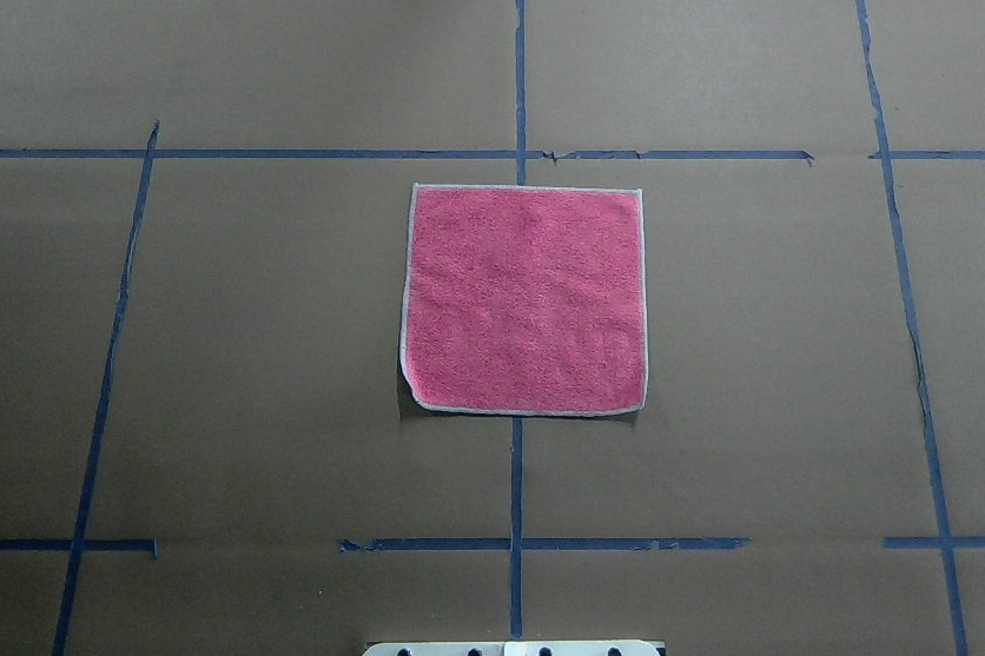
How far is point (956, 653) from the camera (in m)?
0.729
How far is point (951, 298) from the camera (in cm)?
84.4
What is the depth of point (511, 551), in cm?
75.6
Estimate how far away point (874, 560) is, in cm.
75.4
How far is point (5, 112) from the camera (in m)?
0.904
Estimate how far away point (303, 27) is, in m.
0.951
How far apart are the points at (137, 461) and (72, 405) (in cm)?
8.8
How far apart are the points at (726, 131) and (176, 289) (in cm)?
60.5
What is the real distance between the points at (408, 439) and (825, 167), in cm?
52.5
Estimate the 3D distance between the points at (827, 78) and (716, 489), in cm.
47.8
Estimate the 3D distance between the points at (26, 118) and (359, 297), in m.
0.430
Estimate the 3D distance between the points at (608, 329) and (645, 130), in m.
0.231
